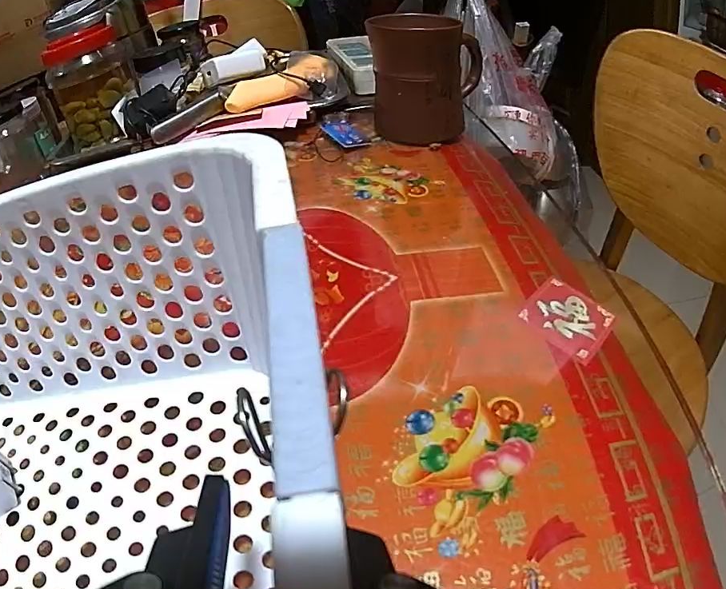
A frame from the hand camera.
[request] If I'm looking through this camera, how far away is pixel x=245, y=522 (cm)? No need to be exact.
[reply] Looks like 18 cm.
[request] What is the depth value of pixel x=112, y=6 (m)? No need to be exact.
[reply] It's 0.44 m away.
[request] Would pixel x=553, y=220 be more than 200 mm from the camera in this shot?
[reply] yes
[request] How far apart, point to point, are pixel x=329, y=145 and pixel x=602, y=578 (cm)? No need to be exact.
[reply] Roughly 40 cm.
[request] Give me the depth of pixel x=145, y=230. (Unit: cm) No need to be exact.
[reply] Roughly 18 cm.
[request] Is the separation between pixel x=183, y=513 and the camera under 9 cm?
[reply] no
